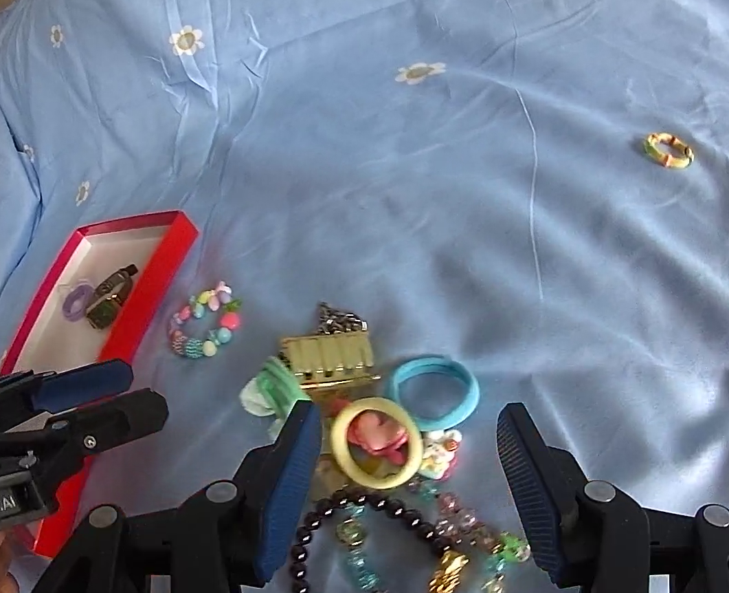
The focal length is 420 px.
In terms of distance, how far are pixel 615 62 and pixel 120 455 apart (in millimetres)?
444

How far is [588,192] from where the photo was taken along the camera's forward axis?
0.18m

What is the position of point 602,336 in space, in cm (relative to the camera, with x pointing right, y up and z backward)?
(9.2, -1.6, -14.6)

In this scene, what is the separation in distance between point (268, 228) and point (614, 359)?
0.787 feet

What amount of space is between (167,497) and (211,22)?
518 mm

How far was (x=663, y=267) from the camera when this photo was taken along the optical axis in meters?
0.15

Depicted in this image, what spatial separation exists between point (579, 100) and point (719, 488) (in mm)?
243

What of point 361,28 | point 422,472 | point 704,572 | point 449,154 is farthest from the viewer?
point 361,28

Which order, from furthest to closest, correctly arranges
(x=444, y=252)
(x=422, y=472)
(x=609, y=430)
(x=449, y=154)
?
(x=449, y=154) → (x=444, y=252) → (x=422, y=472) → (x=609, y=430)

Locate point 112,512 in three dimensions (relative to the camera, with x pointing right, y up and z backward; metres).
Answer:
(-0.053, -0.044, -0.068)

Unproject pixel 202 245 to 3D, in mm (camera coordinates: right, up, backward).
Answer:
(-136, 43, -334)

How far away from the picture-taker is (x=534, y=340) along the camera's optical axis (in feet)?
0.52

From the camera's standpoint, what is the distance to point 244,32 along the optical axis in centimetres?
42.9

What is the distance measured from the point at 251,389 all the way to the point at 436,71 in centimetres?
28.7

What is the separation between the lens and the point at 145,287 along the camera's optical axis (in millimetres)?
284

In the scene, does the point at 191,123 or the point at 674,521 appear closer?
the point at 674,521

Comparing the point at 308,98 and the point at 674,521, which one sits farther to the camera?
the point at 308,98

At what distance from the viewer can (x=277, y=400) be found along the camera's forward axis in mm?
181

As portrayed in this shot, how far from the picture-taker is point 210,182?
0.40 metres

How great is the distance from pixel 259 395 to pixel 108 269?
283mm

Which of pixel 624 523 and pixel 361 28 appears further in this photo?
pixel 361 28

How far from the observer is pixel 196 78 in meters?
0.46

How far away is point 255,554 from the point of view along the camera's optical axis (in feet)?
0.22
